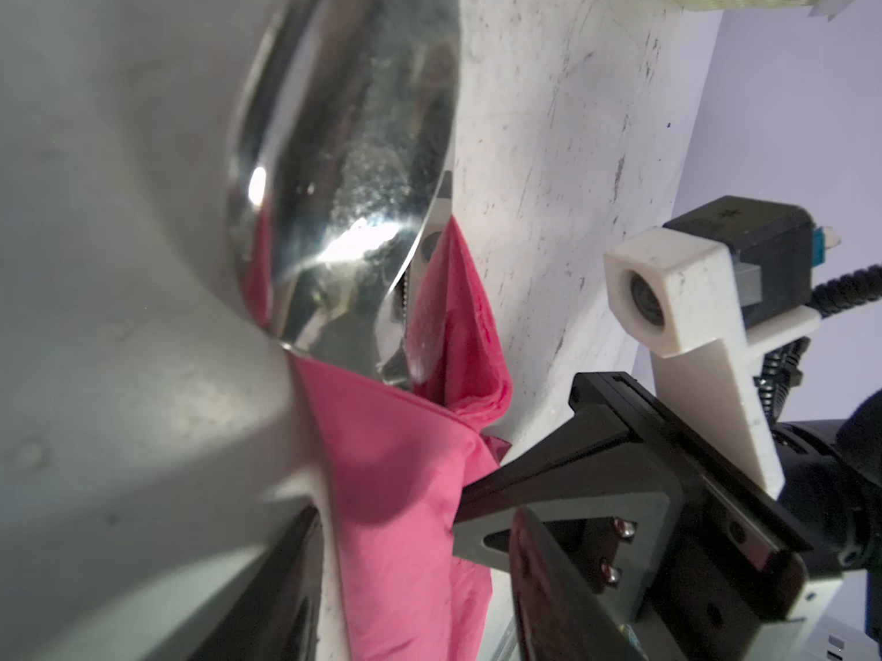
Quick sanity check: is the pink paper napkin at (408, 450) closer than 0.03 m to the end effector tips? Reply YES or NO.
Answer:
YES
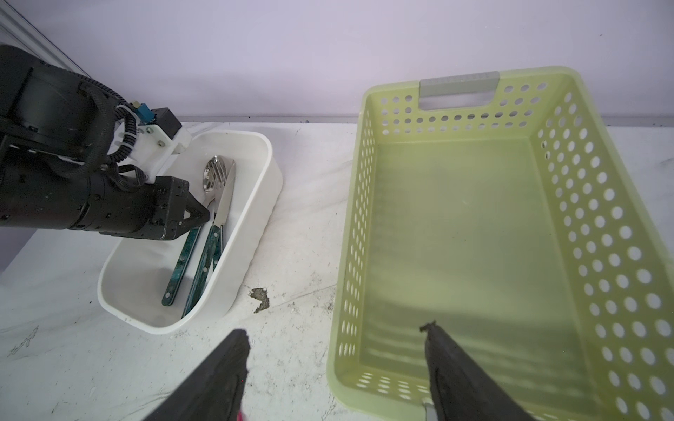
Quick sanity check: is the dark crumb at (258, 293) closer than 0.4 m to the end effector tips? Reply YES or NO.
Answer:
YES
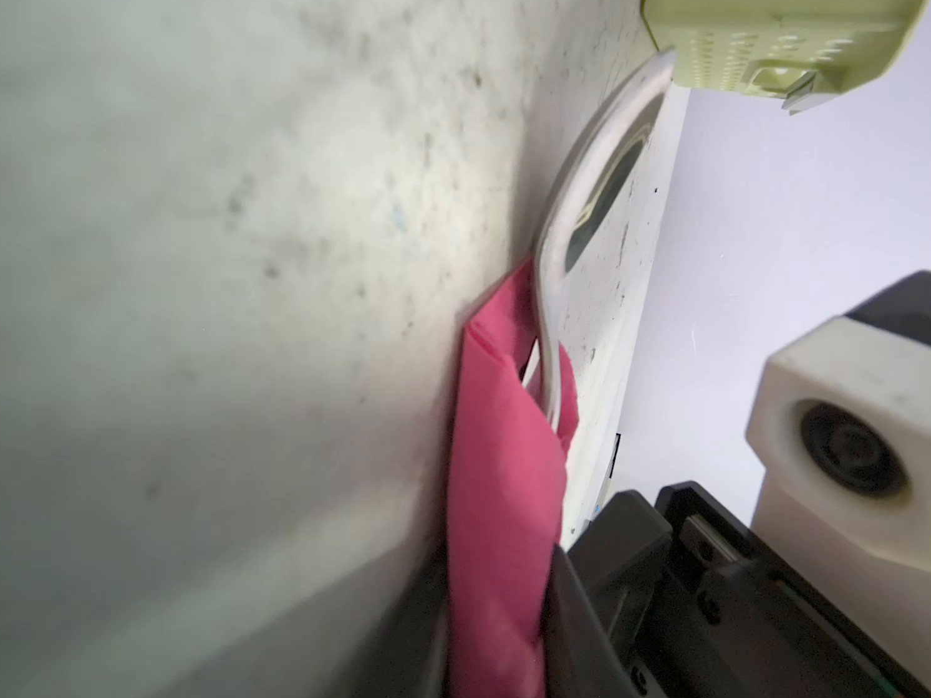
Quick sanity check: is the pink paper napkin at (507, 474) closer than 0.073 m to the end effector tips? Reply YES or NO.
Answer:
YES
